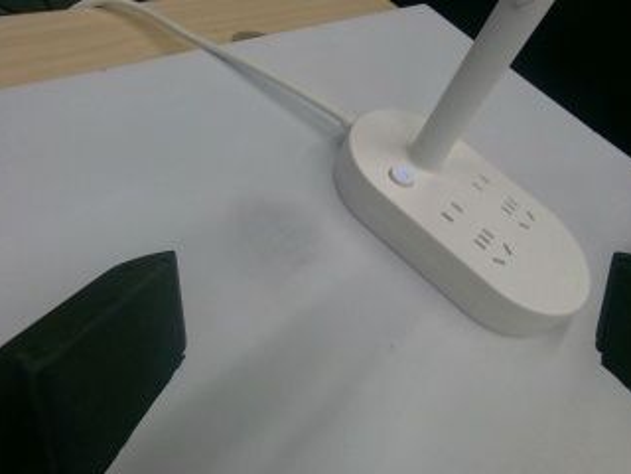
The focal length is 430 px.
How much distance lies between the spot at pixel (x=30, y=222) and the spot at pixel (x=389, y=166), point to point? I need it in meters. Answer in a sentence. The real-world distance between the spot at pixel (x=30, y=222) and the spot at pixel (x=389, y=166) is approximately 0.187 m.
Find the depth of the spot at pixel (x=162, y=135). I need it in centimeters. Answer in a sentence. The range from the camera to the spot at pixel (x=162, y=135) is 26.4 cm.
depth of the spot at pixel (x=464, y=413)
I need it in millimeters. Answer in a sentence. The range from the camera to the spot at pixel (x=464, y=413) is 209 mm.
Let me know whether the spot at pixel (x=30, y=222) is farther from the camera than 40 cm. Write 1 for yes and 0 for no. 0
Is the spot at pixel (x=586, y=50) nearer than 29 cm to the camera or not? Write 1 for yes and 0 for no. 0
